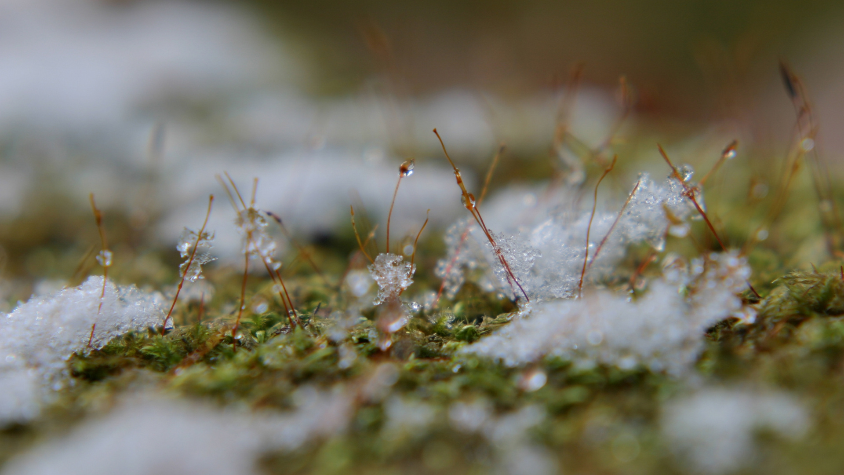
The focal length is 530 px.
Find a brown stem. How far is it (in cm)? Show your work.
Location: (188, 265)
Edge pixels: (161, 334), (212, 194)
Span in the image = sqrt((212 - 161)**2 + (334 - 194)**2) = 149 px
Real span ~ 1.3 cm
Distance from the camera = focal length * real span / span in the image = 530 * 1.3 / 149 = 4.6 cm
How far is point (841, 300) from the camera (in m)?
0.04
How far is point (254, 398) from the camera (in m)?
0.03
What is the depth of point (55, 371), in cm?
3.8
